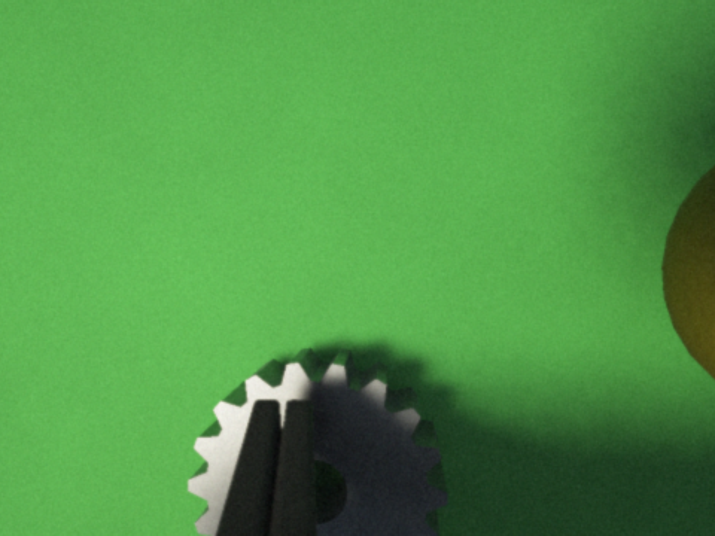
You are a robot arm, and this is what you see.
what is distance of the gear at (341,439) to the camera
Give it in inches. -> About 4.4 inches
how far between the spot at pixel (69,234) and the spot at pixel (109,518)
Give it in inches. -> About 2.9 inches
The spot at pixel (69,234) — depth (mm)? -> About 133 millimetres
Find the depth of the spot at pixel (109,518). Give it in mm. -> About 136 millimetres
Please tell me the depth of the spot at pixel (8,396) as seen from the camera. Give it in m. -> About 0.136 metres
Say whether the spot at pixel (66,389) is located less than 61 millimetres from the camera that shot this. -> No
